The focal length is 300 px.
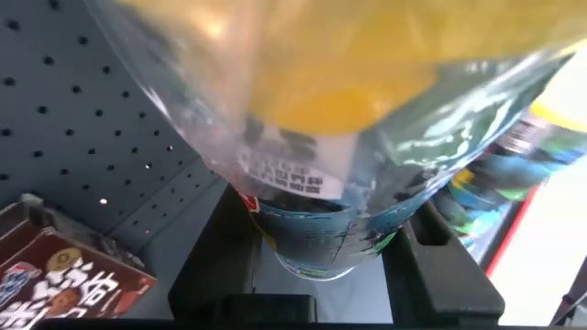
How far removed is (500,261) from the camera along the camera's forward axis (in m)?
0.342

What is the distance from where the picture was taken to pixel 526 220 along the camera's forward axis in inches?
15.16

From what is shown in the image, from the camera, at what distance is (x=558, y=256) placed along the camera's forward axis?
0.389m

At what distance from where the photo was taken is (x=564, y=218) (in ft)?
1.310

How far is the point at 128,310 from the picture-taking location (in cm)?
28.7

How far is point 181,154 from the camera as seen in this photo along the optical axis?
1.050 ft

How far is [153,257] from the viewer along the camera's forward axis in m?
0.318

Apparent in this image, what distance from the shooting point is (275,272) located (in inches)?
11.52

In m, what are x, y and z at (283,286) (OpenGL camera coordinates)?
(-0.008, -0.111, -0.286)

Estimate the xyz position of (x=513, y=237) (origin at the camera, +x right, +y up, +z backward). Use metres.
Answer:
(0.266, -0.082, -0.359)
